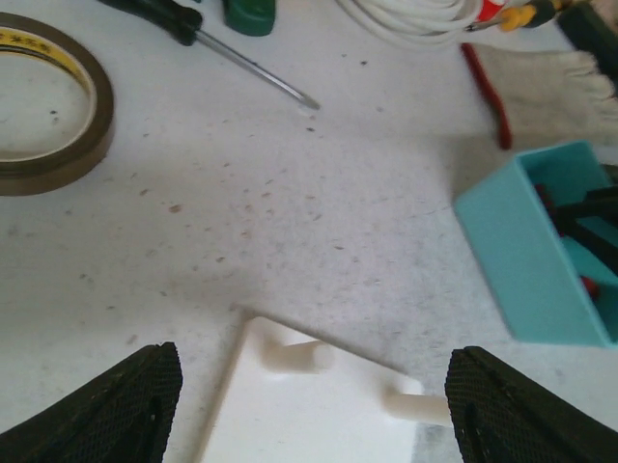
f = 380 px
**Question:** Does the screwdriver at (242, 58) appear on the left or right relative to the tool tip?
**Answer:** left

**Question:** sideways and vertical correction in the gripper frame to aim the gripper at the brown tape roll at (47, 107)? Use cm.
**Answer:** 15.5 left, 4.6 up

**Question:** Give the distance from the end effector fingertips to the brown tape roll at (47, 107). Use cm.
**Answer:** 22.1

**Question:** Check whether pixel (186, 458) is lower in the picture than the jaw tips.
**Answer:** yes

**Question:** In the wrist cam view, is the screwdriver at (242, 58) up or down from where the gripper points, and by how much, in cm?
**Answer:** 7.1 up

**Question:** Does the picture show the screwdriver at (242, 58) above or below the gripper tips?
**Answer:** above

